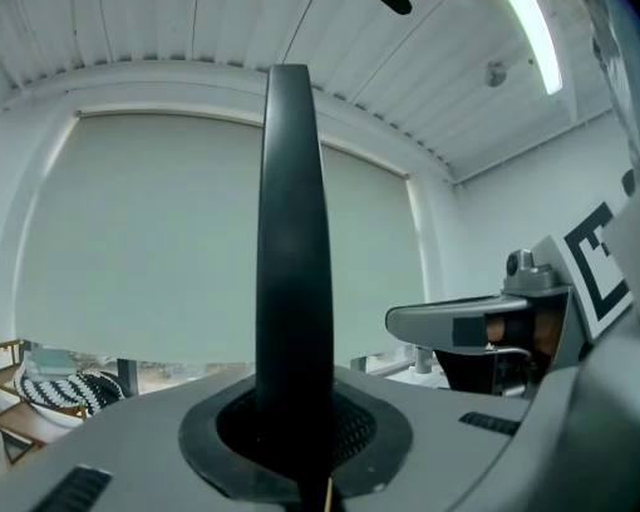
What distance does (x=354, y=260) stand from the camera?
69.31 inches

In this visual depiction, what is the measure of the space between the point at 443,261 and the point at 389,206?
3.221ft

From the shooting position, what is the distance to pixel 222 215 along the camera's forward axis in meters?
1.233

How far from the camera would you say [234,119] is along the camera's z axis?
141.4cm

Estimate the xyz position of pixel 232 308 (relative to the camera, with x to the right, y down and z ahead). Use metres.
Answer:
(-0.575, 0.348, 1.145)

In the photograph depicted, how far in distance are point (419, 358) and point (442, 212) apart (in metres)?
1.950

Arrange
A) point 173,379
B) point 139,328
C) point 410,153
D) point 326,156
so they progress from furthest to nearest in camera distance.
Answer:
point 410,153, point 326,156, point 173,379, point 139,328

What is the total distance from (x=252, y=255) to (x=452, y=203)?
3.192 meters

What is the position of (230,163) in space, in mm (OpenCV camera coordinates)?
(-694, -756, 1337)

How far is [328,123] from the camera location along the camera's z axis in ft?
5.824

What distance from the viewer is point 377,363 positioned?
1863 millimetres

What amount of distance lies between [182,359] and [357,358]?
54.91 inches

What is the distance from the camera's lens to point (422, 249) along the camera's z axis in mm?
2402

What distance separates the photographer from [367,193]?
2.061 m

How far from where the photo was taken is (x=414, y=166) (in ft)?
8.106

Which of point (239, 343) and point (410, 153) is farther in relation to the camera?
point (410, 153)

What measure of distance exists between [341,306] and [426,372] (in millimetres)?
1365

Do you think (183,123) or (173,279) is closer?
(173,279)

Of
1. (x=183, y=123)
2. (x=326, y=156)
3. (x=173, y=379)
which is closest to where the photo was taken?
(x=173, y=379)

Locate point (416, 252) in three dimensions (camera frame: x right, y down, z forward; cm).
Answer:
(120.8, -4.7, 232.7)

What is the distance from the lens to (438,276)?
7.282ft

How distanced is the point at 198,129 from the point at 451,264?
3206mm

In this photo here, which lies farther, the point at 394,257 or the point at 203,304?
the point at 394,257
